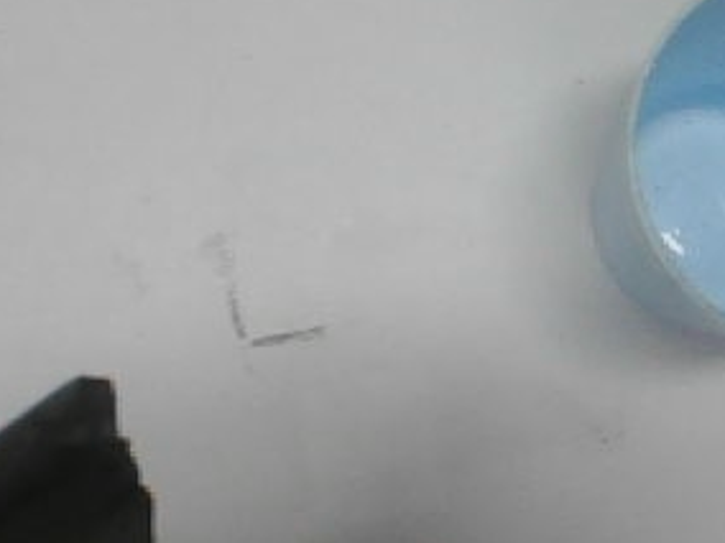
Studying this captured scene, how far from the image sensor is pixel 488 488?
0.294 m

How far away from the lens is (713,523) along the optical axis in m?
0.294

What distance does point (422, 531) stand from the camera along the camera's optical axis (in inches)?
11.53

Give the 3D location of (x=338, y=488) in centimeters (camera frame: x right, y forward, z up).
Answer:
(-0.5, 29.4, -5.0)

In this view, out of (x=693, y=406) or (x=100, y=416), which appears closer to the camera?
(x=100, y=416)

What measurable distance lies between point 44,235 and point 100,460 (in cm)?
20.3

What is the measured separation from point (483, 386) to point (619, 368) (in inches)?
1.31

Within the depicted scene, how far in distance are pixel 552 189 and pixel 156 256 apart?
95 millimetres

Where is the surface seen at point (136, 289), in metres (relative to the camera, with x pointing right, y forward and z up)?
(-0.052, 0.298, -0.004)

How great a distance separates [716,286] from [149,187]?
0.455 feet

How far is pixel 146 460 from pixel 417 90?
107 millimetres

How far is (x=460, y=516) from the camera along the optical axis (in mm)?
293

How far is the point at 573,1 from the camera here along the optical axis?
1.017 ft

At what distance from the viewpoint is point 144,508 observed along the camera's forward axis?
110 mm

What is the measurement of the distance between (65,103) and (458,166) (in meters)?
0.094

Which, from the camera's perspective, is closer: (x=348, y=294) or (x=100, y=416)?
(x=100, y=416)

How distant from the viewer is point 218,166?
0.302 m

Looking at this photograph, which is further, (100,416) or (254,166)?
(254,166)

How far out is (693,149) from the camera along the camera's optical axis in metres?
0.307

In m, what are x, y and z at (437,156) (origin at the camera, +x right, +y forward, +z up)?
(0.018, 0.304, 0.028)

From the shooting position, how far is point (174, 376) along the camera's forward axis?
29.6 cm
